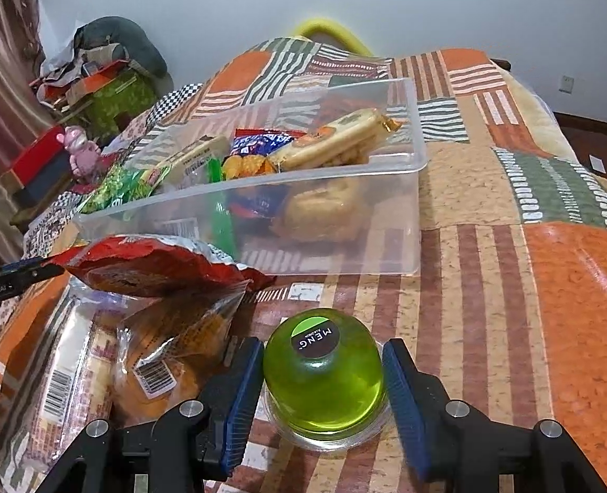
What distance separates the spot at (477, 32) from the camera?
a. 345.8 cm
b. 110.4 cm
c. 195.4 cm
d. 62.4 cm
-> b.
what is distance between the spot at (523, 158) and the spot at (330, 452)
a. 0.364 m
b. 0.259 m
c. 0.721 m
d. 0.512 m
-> b.
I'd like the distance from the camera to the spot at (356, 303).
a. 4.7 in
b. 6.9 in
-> b.
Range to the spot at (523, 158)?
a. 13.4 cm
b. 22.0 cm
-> b.
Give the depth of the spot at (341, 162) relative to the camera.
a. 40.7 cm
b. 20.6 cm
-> b.
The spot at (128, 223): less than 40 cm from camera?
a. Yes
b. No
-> a.
